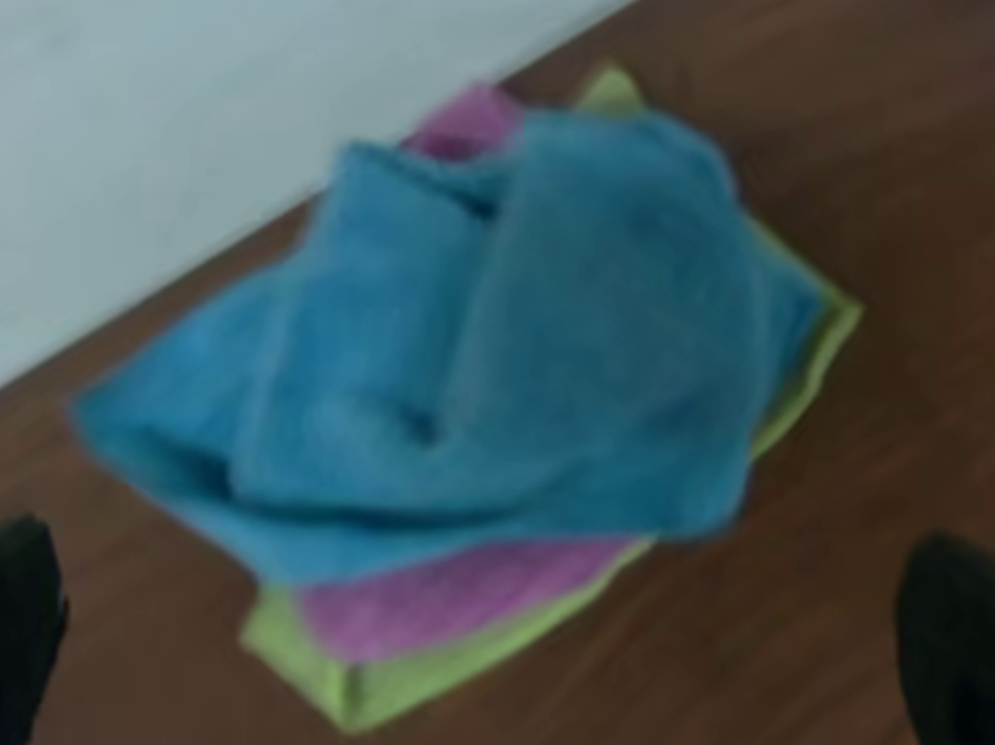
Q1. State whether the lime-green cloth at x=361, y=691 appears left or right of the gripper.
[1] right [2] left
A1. [2] left

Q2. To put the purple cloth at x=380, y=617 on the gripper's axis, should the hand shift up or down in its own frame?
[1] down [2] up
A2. [1] down

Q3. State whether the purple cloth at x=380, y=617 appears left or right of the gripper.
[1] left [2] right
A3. [1] left

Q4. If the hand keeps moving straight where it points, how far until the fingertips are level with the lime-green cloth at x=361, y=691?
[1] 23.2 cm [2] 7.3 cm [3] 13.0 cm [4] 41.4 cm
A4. [3] 13.0 cm

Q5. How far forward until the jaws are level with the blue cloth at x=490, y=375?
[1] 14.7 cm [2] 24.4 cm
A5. [1] 14.7 cm

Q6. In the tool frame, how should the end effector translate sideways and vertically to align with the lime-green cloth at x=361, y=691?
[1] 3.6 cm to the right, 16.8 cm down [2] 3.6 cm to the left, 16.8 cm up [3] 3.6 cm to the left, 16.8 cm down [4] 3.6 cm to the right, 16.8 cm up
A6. [3] 3.6 cm to the left, 16.8 cm down

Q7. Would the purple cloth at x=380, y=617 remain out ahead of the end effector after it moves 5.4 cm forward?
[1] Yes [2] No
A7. [1] Yes

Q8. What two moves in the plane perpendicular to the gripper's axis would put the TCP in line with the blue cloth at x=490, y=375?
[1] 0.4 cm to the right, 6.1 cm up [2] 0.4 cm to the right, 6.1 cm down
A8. [2] 0.4 cm to the right, 6.1 cm down

